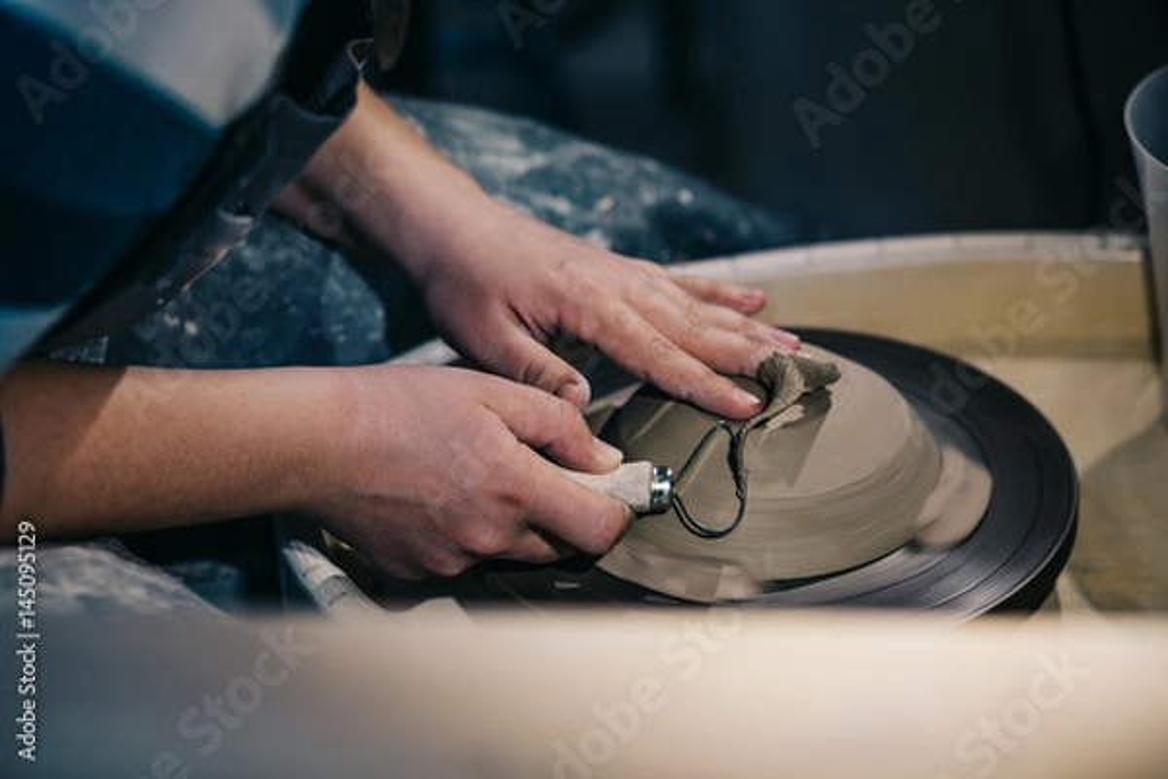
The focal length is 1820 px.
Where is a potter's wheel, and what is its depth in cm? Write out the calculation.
Location: (910, 569)
Edge pixels: (489, 587), (1073, 470)
Size in the image = √((1073 − 489)² + (587 − 470)²) = 596 px
Real size ≈ 27.3 cm
Depth = focal length × real size / size in the image = 1820 × 27.3 / 596 = 83.4 cm
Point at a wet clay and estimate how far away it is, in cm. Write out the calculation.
Location: (793, 483)
Edge pixels: (602, 561), (980, 464)
Size in the image = √((980 − 602)² + (561 − 464)²) = 390 px
Real size ≈ 17.6 cm
Depth = focal length × real size / size in the image = 1820 × 17.6 / 390 = 82.1 cm
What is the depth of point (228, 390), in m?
0.78
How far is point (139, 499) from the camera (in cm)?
76.9
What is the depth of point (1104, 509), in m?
0.91
